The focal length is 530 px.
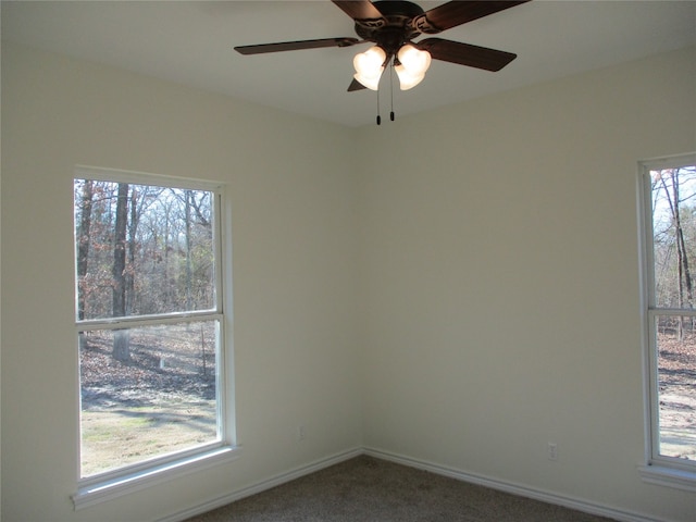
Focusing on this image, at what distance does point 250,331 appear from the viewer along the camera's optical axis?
370 centimetres

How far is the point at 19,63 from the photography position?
2.73 m

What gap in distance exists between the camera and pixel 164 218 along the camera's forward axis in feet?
11.0

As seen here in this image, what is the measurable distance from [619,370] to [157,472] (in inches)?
111

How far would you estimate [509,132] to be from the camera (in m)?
3.63

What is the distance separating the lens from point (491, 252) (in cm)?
371

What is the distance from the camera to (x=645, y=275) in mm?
3170

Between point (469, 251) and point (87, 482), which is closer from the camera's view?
point (87, 482)

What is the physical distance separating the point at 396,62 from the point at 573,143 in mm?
1654

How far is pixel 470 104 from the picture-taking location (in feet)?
12.5

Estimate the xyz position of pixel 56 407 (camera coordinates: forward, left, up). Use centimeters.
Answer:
(280, 154, -77)

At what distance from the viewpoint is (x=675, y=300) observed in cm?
308

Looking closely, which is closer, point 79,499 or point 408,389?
point 79,499

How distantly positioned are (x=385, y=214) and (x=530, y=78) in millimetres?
1497

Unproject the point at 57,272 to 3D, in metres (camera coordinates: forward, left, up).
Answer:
(2.82, 1.54, -0.06)

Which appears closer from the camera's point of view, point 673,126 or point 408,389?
point 673,126

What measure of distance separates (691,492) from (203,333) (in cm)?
302

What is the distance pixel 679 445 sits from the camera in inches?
121

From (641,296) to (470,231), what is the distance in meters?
1.17

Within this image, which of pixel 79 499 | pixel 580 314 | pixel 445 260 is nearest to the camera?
pixel 79 499

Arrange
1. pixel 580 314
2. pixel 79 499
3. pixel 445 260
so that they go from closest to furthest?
pixel 79 499
pixel 580 314
pixel 445 260

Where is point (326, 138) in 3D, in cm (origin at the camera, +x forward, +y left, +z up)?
(431, 17, 99)

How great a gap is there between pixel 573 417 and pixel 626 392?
37 cm
